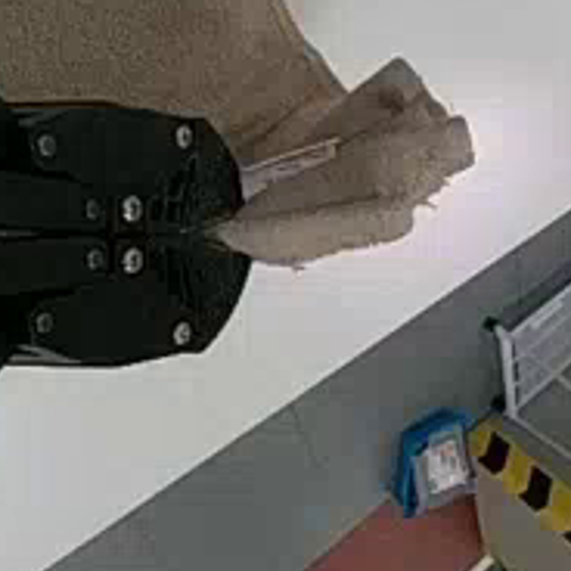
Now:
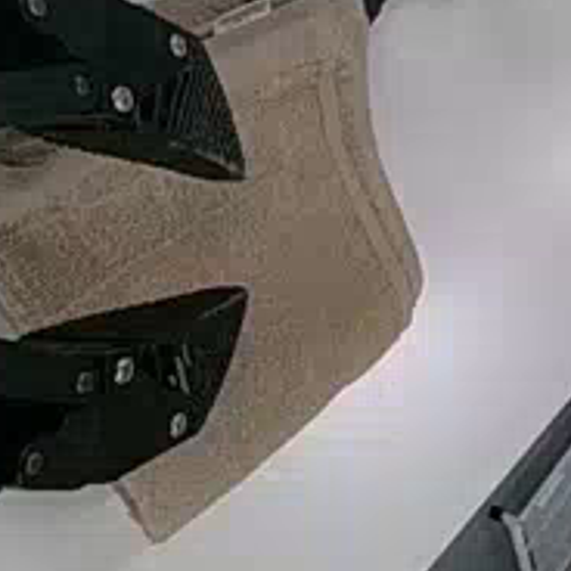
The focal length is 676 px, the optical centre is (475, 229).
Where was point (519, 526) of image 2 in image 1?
[509, 340]
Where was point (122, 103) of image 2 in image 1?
moved
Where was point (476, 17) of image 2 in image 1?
out of view
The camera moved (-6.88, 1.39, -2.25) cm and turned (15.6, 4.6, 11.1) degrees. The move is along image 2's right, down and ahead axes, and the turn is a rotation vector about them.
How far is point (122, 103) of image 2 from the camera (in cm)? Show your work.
Match in image 1: it moved, so can't triangulate
Depth by eye ≈ 15.3 cm
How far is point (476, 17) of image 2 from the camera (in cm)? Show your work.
Match in image 1: out of view, so can't triangulate
Depth by eye ≈ 46.6 cm
